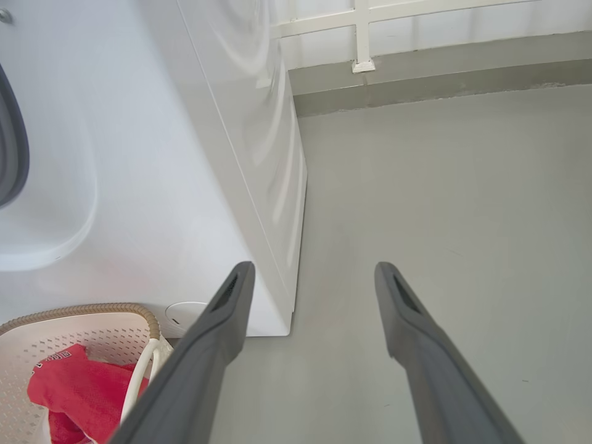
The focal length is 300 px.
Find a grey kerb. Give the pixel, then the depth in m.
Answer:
(465, 61), 0.975 m

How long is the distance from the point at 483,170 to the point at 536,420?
51.9cm

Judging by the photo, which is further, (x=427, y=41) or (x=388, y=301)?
(x=427, y=41)

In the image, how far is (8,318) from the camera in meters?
0.474

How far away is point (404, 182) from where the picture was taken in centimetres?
70.1

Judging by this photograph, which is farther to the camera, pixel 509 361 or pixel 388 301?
pixel 509 361

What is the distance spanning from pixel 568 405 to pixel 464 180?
1.524 ft

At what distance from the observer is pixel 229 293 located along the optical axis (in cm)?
9.2

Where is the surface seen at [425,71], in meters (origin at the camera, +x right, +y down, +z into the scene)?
(0.409, -0.474, 0.971)

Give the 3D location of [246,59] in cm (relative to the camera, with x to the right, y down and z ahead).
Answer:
(-5.5, -18.1, 35.1)

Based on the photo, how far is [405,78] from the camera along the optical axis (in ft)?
3.150

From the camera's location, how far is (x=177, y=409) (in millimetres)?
56

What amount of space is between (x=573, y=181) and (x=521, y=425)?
1.733 feet

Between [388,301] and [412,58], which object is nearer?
[388,301]

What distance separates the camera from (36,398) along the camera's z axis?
1.153 feet

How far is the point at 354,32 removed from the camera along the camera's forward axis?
104.1 cm

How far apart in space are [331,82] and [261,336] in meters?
0.891

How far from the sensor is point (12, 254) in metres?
0.371
